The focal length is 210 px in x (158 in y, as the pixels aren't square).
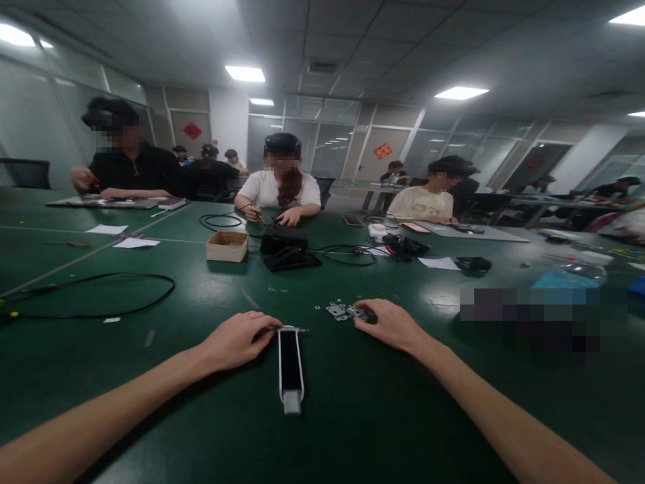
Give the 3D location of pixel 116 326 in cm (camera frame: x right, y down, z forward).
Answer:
(-33.4, 18.2, 28.7)

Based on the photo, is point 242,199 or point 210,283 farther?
point 242,199

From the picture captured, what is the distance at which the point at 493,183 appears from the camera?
7246 millimetres

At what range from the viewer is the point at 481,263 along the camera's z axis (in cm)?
75.9

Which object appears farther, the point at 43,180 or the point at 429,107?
the point at 429,107

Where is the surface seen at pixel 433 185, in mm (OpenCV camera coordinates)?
(635, -441, 1417)

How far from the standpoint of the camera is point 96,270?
397mm

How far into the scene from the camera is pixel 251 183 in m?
1.147

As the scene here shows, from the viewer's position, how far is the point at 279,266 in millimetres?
554

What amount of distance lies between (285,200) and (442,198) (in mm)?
1066

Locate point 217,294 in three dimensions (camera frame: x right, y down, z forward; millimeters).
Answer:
(-225, 149, 420)

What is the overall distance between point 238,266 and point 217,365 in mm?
341

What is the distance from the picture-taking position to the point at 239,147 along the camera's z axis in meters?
4.493

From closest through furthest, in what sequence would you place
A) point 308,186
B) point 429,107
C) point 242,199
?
1. point 242,199
2. point 308,186
3. point 429,107

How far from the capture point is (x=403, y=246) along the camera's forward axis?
2.689 feet

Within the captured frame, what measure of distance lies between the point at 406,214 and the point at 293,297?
4.241ft

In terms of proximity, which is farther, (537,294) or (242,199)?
(242,199)

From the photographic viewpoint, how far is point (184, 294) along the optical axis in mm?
397

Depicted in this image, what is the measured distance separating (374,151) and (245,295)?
621.6 centimetres

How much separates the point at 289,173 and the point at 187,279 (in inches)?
35.32

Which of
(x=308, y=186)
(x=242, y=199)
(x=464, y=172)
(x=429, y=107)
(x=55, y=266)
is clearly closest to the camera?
(x=55, y=266)

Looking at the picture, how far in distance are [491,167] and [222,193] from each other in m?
8.641

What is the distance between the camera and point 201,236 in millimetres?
703
